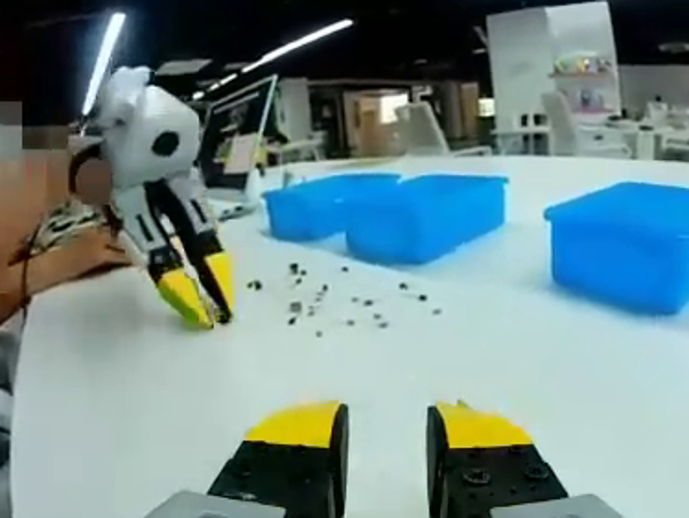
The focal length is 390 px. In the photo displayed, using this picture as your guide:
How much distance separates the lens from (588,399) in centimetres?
14.6

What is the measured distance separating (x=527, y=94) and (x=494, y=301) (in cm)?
497.5

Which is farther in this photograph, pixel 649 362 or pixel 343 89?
pixel 343 89

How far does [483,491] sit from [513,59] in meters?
5.279

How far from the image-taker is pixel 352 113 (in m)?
4.556

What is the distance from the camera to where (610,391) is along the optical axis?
145 mm

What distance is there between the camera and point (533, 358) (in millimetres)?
186

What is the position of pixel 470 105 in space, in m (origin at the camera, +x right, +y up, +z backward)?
(1.646, 2.012, -4.646)

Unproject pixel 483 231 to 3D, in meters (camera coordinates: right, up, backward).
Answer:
(0.149, 0.028, -0.397)

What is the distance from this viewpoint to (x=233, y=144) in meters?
0.761

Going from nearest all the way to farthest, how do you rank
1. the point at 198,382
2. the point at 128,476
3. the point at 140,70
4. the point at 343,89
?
the point at 128,476, the point at 198,382, the point at 140,70, the point at 343,89

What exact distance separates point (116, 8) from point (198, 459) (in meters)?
4.503

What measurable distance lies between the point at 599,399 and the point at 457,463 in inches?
4.62

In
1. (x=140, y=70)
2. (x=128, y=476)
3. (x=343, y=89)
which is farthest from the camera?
(x=343, y=89)

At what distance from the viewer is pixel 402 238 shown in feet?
1.135

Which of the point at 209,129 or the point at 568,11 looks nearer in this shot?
the point at 209,129

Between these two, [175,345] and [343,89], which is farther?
[343,89]

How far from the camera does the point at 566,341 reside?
7.57 inches

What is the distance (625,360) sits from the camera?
0.527 ft

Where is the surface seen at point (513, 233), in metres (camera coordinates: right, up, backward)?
(0.179, 0.026, -0.387)

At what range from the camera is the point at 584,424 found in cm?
13.2

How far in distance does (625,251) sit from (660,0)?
18.451 feet

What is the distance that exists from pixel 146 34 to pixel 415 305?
4998mm
